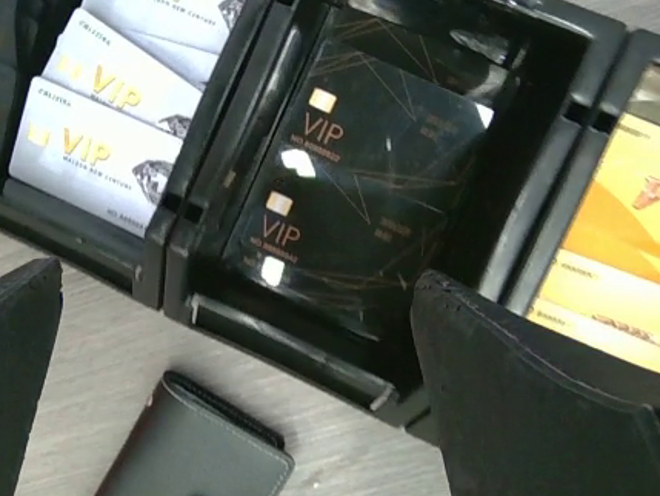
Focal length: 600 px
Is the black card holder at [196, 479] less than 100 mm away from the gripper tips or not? no
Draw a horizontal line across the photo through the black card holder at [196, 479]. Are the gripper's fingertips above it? yes
